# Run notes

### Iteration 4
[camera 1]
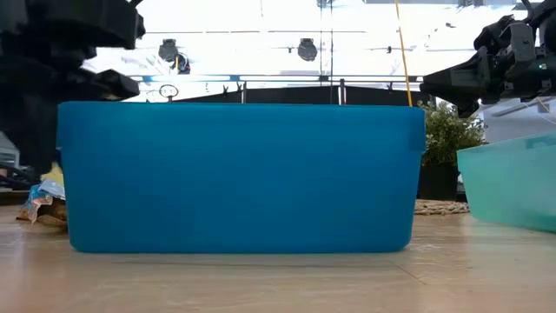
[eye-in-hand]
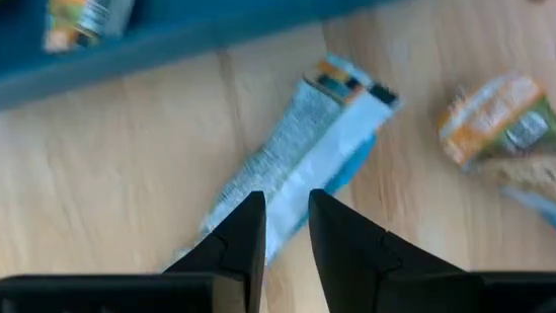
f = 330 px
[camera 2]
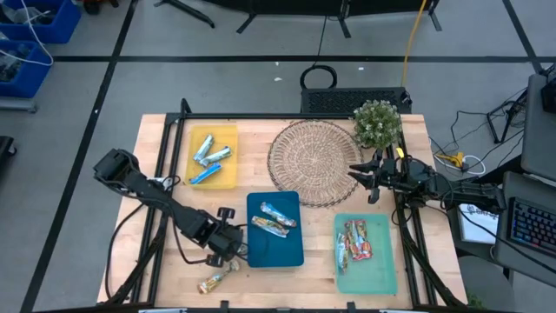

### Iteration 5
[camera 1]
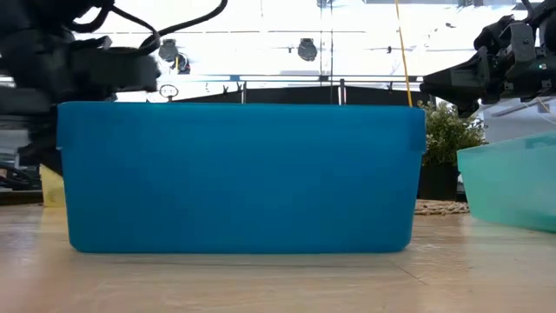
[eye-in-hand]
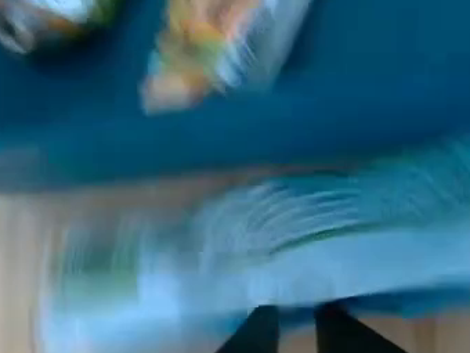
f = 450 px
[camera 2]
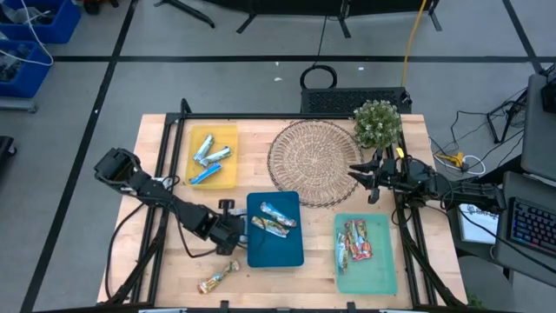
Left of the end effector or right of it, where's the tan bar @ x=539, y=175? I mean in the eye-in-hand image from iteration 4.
Right
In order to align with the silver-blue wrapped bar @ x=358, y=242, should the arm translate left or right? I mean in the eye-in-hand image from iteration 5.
Right
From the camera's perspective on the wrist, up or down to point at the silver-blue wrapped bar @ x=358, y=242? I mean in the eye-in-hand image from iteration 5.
Up
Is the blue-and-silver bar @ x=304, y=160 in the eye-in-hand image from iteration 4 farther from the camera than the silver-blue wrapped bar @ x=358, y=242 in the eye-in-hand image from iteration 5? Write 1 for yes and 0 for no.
1
